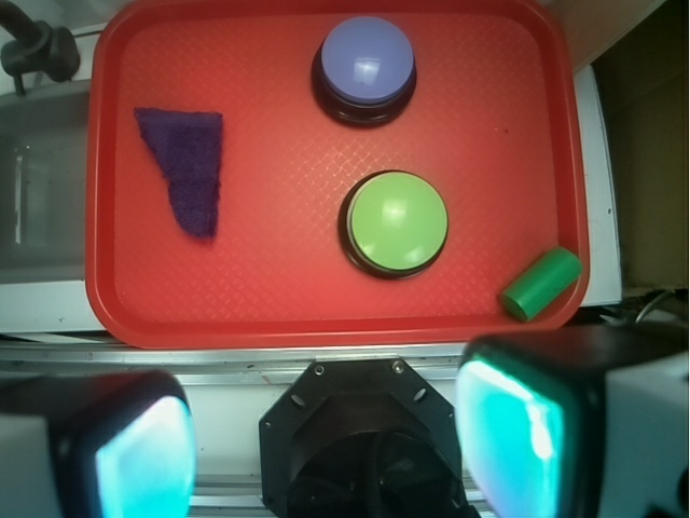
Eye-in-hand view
**A mislabeled point sits on the green cylinder at 539,283 although it was supposed to mark the light green button at 398,223. Is the mistake an offset to the left or right?**
right

**If a strip of tape covers one side edge of the picture far enough to hide the light green button at 398,223 but not the green cylinder at 539,283, which edge is it on: right or left?**
left

